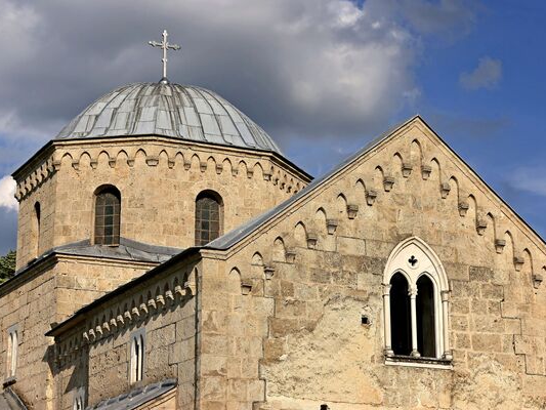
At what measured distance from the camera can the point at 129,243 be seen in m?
29.6

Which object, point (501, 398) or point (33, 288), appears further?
point (33, 288)

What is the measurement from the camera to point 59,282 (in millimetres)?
28467

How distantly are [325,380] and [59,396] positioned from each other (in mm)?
9062

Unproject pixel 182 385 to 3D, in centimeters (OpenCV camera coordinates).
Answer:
(-161, 323, 2043)

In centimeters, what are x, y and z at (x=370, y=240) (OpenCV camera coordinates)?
(189, 69, 2218)

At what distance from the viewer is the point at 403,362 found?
2177cm

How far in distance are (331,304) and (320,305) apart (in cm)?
25

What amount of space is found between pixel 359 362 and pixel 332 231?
99.5 inches

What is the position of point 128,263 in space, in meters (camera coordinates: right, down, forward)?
(-3.64, 1.48, 28.84)

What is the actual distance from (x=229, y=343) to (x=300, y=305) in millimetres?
1668

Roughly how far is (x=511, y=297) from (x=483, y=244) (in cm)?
122

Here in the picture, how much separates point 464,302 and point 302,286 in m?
3.55

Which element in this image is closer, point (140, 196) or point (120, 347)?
point (120, 347)

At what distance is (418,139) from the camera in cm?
2319

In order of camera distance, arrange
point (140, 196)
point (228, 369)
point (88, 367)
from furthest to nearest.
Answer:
point (140, 196) → point (88, 367) → point (228, 369)

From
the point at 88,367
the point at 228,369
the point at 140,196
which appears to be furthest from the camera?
the point at 140,196

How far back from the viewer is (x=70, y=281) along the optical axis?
28.6m

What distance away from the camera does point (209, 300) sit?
2017 cm

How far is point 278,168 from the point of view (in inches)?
1240

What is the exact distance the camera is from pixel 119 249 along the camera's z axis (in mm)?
29468

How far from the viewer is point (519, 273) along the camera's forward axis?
23413mm

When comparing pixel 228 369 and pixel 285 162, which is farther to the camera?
pixel 285 162
